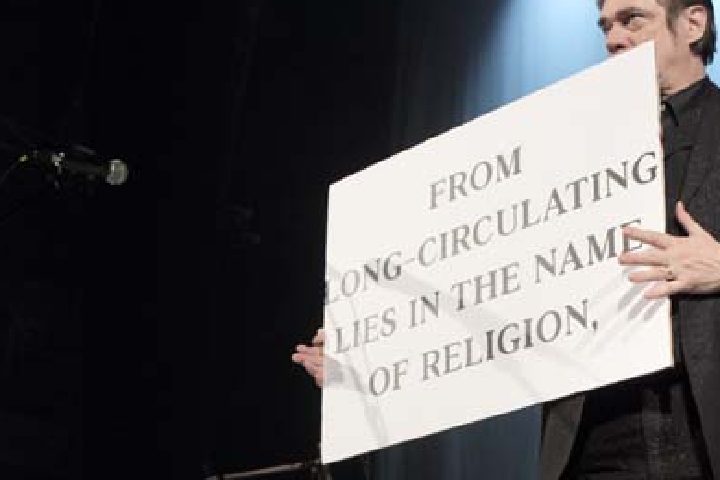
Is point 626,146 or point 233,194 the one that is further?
point 233,194

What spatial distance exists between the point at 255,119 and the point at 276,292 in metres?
0.82

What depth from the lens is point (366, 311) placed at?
83.7 inches

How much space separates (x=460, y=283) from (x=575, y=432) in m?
0.29

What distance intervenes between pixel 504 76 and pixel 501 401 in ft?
16.5

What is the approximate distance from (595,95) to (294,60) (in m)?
5.29

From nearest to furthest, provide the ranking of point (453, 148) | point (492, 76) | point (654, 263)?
point (654, 263), point (453, 148), point (492, 76)

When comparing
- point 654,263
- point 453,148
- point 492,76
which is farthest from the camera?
point 492,76

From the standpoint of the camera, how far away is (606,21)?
82.8 inches

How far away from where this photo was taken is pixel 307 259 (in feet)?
23.1

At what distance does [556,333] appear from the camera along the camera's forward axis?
6.15ft

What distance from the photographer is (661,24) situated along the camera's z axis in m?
2.06

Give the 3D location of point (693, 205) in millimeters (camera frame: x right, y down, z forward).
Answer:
(420, -43, 1896)

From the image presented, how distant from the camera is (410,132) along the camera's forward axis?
7.00 m

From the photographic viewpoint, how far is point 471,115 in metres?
6.89

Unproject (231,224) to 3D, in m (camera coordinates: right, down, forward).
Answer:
(-0.59, -0.07, 7.00)

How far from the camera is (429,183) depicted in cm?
213

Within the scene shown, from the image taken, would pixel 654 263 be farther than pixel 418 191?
No

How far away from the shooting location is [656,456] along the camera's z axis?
5.84 feet

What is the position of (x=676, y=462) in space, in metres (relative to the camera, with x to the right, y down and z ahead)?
(0.37, 0.26, 1.77)

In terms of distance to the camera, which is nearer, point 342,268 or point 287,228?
point 342,268

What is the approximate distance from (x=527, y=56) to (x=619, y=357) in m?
5.11

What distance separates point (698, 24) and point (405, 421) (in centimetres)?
68
